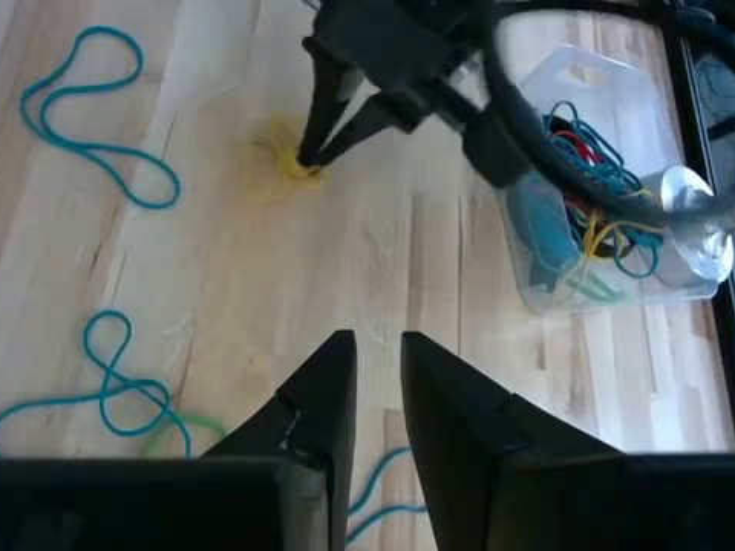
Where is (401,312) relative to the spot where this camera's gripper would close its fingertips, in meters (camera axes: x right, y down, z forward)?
(0.017, 0.006, 0.214)

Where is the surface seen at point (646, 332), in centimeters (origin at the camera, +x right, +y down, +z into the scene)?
(25.8, 5.3, 47.3)

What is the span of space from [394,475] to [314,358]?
22.7 centimetres

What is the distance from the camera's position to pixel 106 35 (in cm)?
26.3

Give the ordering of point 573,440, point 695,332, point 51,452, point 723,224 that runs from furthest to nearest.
point 695,332
point 723,224
point 51,452
point 573,440

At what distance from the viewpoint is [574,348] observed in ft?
1.343

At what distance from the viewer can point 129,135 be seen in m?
0.256

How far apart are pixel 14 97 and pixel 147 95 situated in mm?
64

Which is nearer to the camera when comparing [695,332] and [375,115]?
[375,115]

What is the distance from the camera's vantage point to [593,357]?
1.375 feet

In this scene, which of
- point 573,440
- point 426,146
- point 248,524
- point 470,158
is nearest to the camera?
point 248,524

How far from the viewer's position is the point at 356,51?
0.218 meters

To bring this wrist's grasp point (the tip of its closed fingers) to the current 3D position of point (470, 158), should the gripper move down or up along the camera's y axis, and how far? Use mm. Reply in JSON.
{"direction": "up", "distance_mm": 78}

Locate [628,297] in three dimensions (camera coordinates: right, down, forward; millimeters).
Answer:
(237, 20, 466)

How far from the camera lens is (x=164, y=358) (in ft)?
0.779

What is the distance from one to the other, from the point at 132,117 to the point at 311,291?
137 mm

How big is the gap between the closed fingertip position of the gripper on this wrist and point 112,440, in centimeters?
16.9

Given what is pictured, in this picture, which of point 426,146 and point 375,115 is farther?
point 426,146

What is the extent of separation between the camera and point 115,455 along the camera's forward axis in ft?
0.707

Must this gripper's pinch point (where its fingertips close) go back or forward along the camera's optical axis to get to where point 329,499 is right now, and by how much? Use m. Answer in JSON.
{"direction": "back", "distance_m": 0.060}

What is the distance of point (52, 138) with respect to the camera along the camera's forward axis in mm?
235

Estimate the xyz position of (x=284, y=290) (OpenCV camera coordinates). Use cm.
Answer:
(-4.8, 0.8, 28.3)

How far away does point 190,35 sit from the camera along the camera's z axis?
11.48 inches

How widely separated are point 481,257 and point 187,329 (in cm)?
22.3

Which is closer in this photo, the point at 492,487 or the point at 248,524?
the point at 248,524

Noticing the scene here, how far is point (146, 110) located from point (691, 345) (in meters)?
0.530

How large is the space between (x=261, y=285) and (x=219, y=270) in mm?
24
